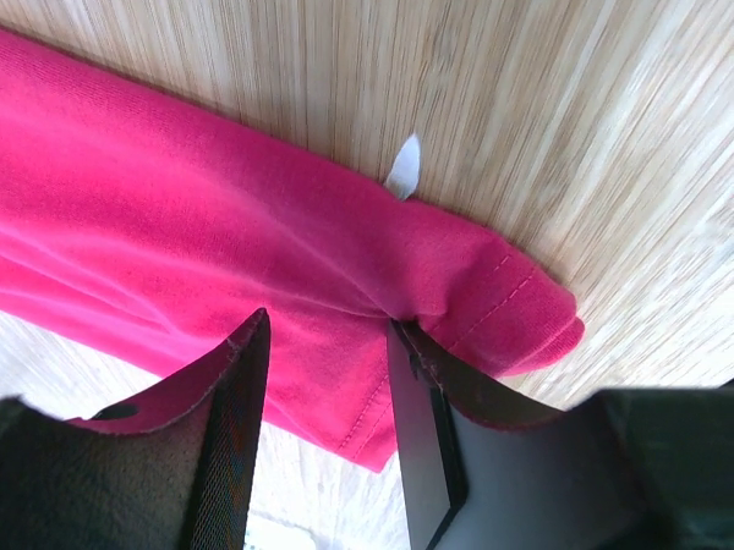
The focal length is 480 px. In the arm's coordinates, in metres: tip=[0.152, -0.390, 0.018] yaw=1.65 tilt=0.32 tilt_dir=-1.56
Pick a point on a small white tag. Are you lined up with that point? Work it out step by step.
Small white tag: pixel (404, 176)
Going straight down, the gripper lands at: (333, 315)
Gap right in the image ≈ 0.016 m
Gap up in the image ≈ 0.057 m
Image right, in the arm's axes = (cos(yaw), sin(yaw)) = (cos(1.65), sin(1.65)) = (-0.079, 0.997)
Image up, in the arm's axes = (-sin(yaw), cos(yaw)) = (-0.997, -0.079)
Move = gap right × image right + gap up × image up = 0.016 × (-0.079, 0.997) + 0.057 × (-0.997, -0.079) = (-0.058, 0.011) m
Target = tip + move = (0.152, -0.390) + (-0.058, 0.011) = (0.094, -0.379) m
Distance to move = √((-0.058)² + 0.011²) = 0.059 m
Lined up (within 0.02 m)? 0.059 ≥ 0.02, so no
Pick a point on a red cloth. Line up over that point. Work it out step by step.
Red cloth: pixel (129, 220)
Going straight down, the gripper lands at: (333, 315)
Gap right in the image ≈ -0.064 m
Gap up in the image ≈ 0.023 m
Image right, in the arm's axes = (cos(yaw), sin(yaw)) = (cos(1.65), sin(1.65)) = (-0.079, 0.997)
Image up, in the arm's axes = (-sin(yaw), cos(yaw)) = (-0.997, -0.079)
Move = gap right × image right + gap up × image up = -0.064 × (-0.079, 0.997) + 0.023 × (-0.997, -0.079) = (-0.018, -0.066) m
Target = tip + move = (0.152, -0.390) + (-0.018, -0.066) = (0.134, -0.456) m
Distance to move = √((-0.018)² + (-0.066)²) = 0.068 m
Already lined up (within 0.02 m)? 0.068 ≥ 0.02, so no
